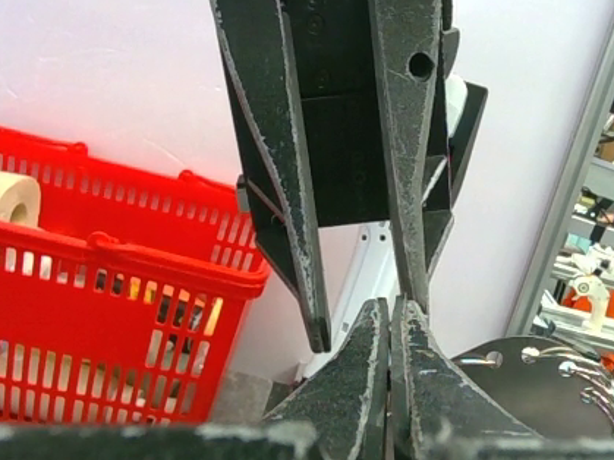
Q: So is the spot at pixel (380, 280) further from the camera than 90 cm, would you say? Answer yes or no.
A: no
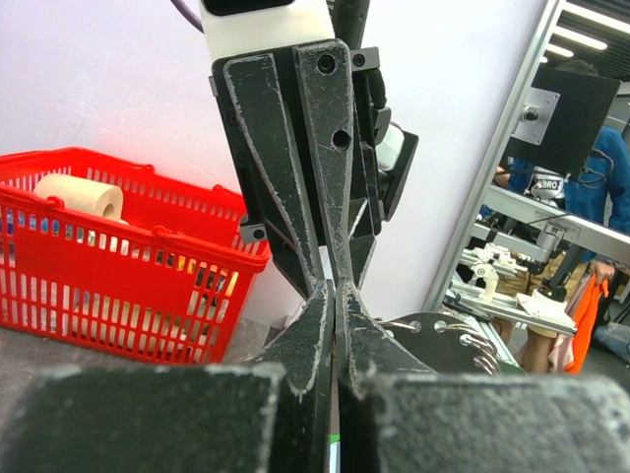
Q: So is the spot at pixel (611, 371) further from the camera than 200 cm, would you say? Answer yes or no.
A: yes
